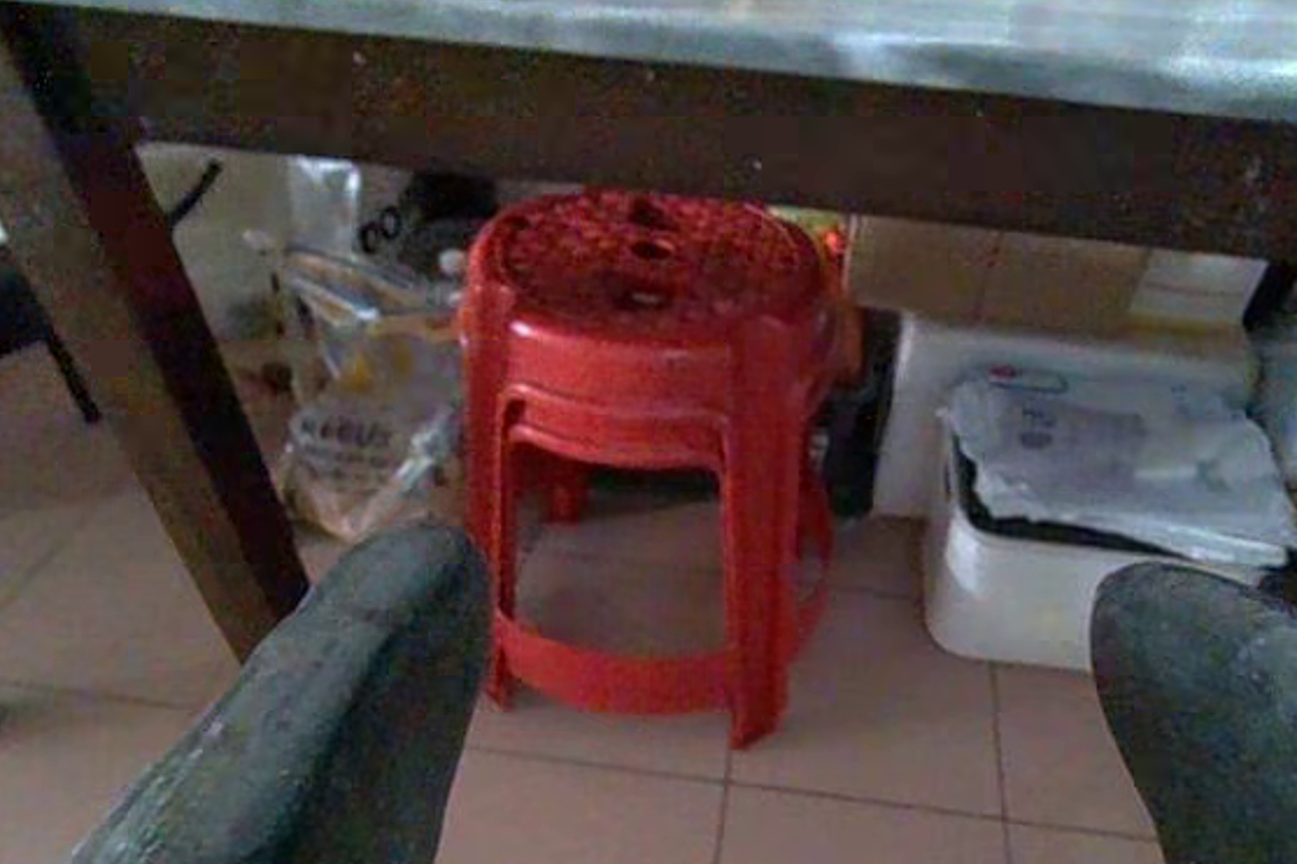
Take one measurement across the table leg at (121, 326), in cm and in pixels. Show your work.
True size ≈ 9.7 cm
Opposite edges: (70, 350), (193, 294)
Size in the image = √((193 − 70)² + (350 − 294)²) = 135 px
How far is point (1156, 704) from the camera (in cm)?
8.6
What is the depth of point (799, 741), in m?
1.01
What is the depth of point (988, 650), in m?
1.09
